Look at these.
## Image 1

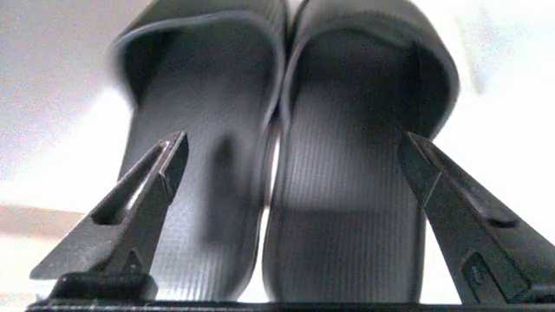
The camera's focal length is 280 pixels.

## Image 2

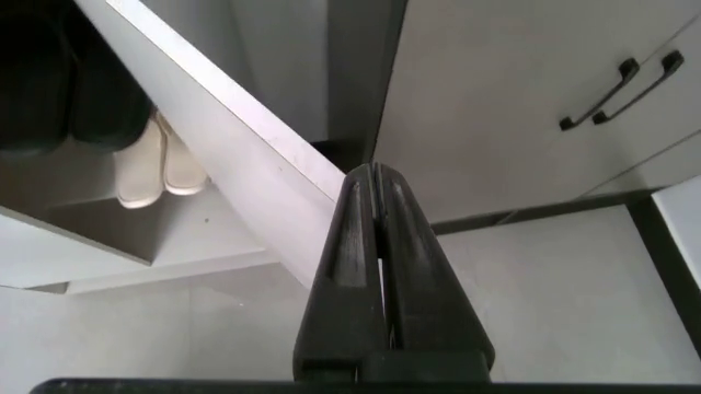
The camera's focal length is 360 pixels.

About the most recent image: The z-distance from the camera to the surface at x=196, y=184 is 59.4 cm.
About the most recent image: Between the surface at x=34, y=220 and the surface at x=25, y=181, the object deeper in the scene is the surface at x=25, y=181.
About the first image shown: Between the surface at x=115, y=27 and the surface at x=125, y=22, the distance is 0.9 cm.
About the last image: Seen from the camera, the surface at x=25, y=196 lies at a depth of 56.9 cm.
